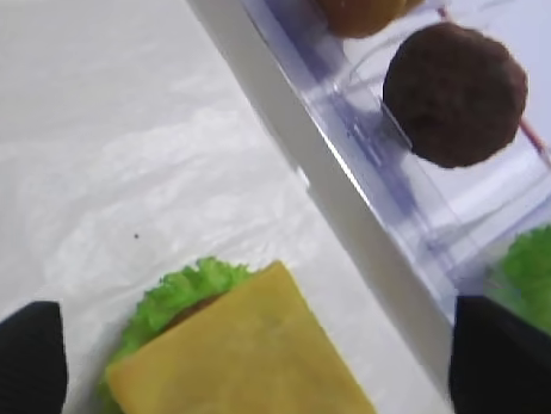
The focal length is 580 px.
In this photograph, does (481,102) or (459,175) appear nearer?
(481,102)

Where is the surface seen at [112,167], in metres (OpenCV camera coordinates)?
(-0.082, -0.020, 0.291)

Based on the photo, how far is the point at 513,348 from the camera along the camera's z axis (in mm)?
97

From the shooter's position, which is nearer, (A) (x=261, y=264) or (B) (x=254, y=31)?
(A) (x=261, y=264)

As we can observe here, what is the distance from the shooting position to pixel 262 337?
24.2 cm

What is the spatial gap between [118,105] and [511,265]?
0.783 feet

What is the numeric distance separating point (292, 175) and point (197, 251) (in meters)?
0.079

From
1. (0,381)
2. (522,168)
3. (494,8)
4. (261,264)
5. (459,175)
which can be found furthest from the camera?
(494,8)

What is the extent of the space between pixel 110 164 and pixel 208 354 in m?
0.116

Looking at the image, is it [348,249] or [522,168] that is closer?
[348,249]

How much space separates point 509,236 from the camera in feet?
1.308

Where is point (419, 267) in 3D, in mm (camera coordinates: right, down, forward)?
(88, 37, 363)

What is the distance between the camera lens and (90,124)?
29.5 centimetres

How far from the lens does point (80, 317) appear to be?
10.08 inches

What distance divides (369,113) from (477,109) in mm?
75

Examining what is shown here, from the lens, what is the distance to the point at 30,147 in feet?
0.905

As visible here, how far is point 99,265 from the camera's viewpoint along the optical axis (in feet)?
0.882

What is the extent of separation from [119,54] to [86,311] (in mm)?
145

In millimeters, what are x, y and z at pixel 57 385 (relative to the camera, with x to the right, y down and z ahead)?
(-43, 35, 114)

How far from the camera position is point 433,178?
399 mm

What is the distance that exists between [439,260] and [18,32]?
27.5 cm

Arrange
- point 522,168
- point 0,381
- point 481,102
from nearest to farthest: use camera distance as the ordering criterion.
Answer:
point 0,381 → point 481,102 → point 522,168

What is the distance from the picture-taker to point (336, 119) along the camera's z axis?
0.381m
